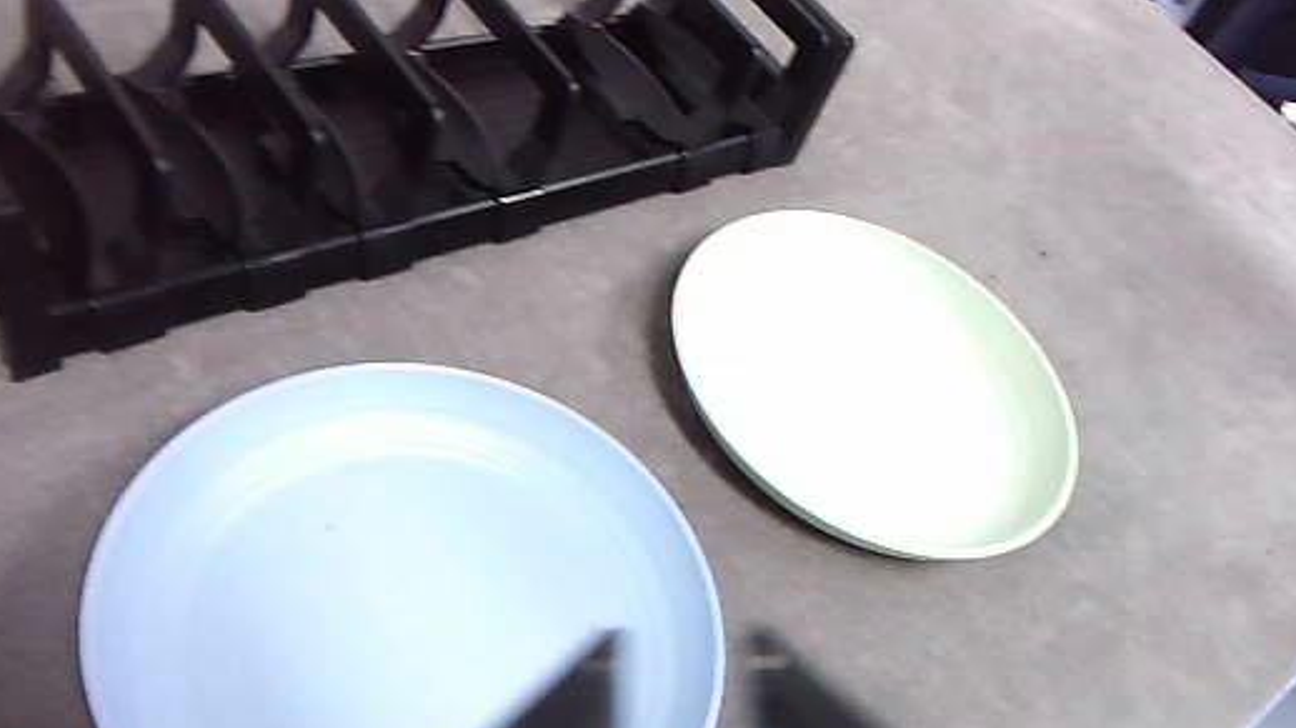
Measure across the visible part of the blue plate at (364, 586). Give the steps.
Actual size ≈ 20.0 cm
Opposite edges: (77, 630), (720, 612)
Size in pixels = √((720 - 77)² + (630 - 612)²) = 643 px
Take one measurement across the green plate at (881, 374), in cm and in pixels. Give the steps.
Actual size ≈ 20.1 cm
Opposite edges: (691, 253), (1053, 525)
Size in pixels = √((1053 - 691)² + (525 - 253)²) = 453 px
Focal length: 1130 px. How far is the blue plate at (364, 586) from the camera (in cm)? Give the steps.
Distance = focal length × actual size / size in pixels = 1130 × 20.0 / 643 = 35.1 cm
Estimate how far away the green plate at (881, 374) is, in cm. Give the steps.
Distance = focal length × actual size / size in pixels = 1130 × 20.1 / 453 = 50.1 cm
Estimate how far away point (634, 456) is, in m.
0.465
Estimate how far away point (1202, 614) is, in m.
0.523
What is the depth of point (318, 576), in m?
0.383
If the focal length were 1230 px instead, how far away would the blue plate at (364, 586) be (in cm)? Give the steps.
Distance = focal length × actual size / size in pixels = 1230 × 20.0 / 643 = 38.3 cm
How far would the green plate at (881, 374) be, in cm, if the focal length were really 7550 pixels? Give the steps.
Distance = focal length × actual size / size in pixels = 7550 × 20.1 / 453 = 335.0 cm
